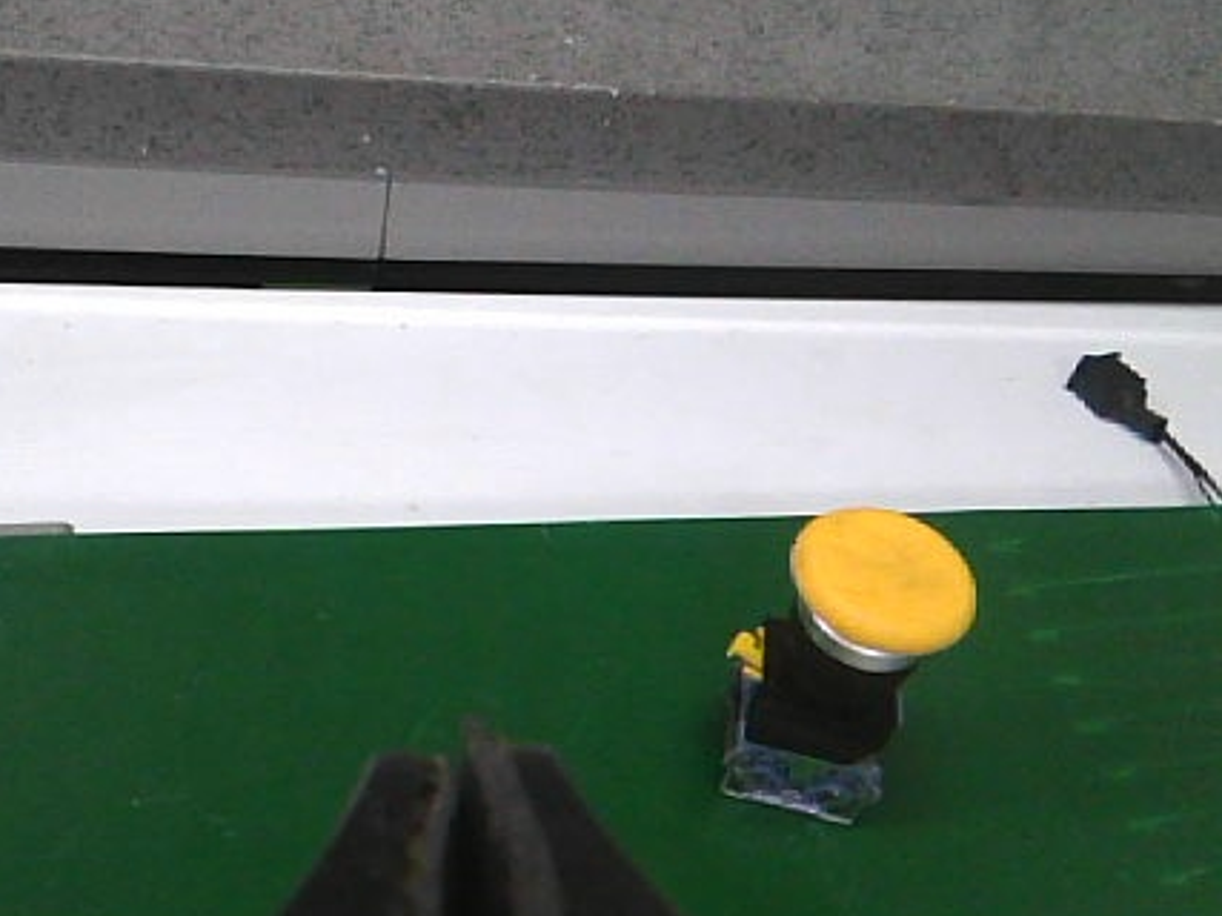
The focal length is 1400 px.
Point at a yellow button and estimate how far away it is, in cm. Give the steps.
Location: (885, 582)
Edge pixels: (794, 581), (971, 581)
Apparent size = 971 − 794 = 177 px
Actual size ≈ 3.7 cm
Depth = focal length × actual size ÷ apparent size = 1400 × 3.7 ÷ 177 = 29.3 cm
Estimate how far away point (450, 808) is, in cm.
11.1
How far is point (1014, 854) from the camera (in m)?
0.336
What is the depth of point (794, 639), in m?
0.309
